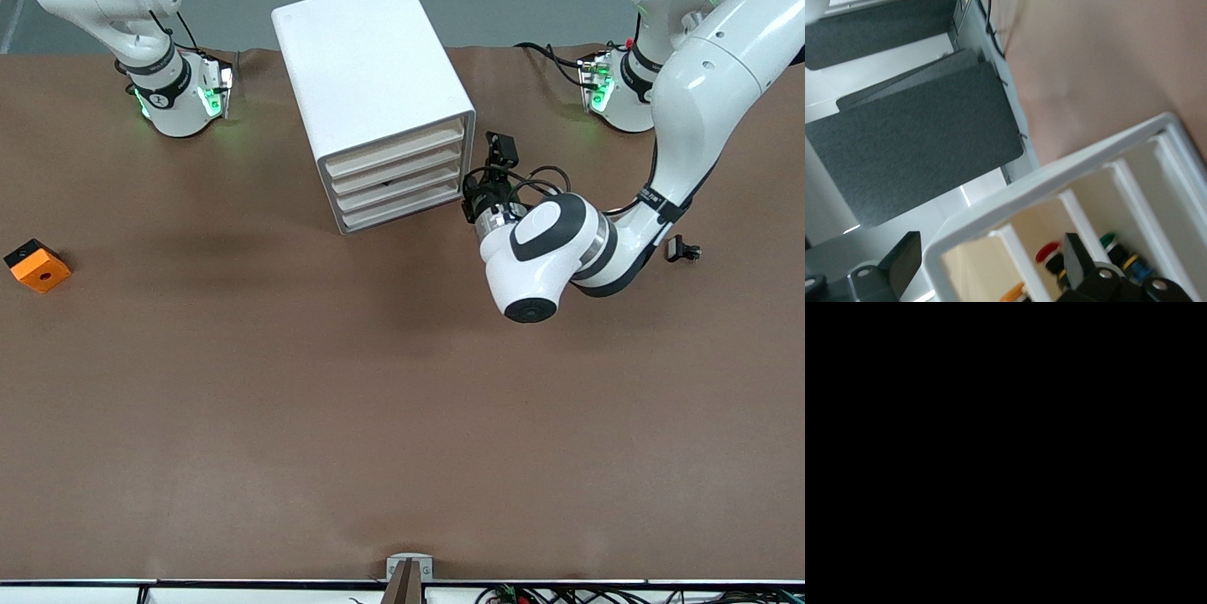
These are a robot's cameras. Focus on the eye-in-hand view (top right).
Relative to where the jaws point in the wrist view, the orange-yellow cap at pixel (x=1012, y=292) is 9.5 centimetres down.
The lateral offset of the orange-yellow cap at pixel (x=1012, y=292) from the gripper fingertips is 1.5 centimetres to the right.
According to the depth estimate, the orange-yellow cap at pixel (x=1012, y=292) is 26.0 centimetres from the camera.
